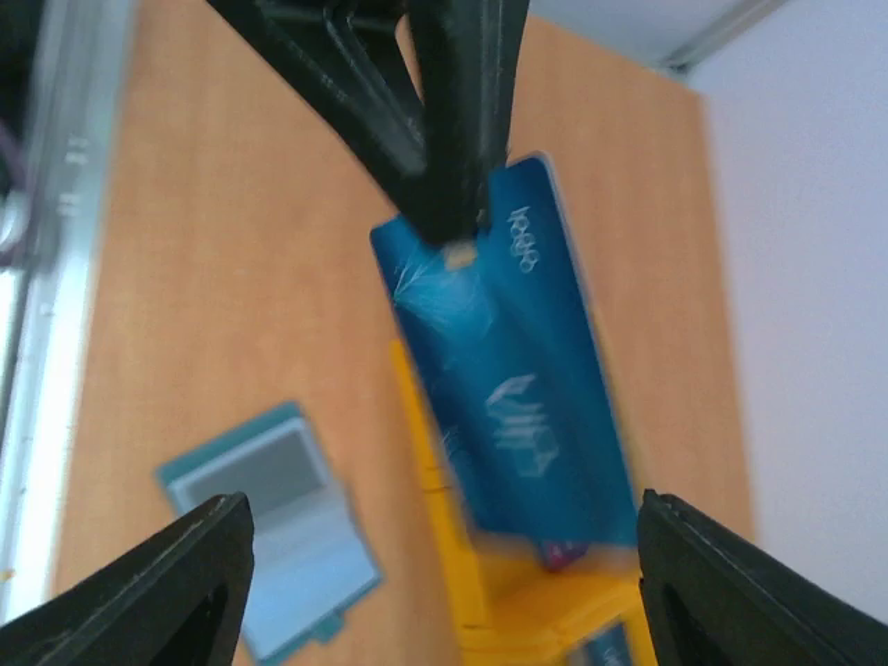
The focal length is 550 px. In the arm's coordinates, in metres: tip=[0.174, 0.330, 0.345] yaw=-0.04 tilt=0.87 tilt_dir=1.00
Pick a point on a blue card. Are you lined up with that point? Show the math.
Blue card: pixel (494, 322)
Spot straight below the gripper: (195, 489)
Gap right in the picture ≈ 0.016 m
Gap up in the picture ≈ 0.041 m
Picture right, in the arm's axes = (cos(yaw), sin(yaw)) = (cos(-0.04), sin(-0.04)) = (0.999, -0.040)
Picture up, in the arm's axes = (-sin(yaw), cos(yaw)) = (0.040, 0.999)
Move = gap right × picture right + gap up × picture up = 0.016 × (0.999, -0.040) + 0.041 × (0.040, 0.999) = (0.018, 0.040) m
New position = tip + move = (0.174, 0.330) + (0.018, 0.040) = (0.192, 0.370) m
Length of the move = √(0.018² + 0.040²) = 0.044 m
Lined up (within 0.02 m)? 0.044 ≥ 0.02, so no
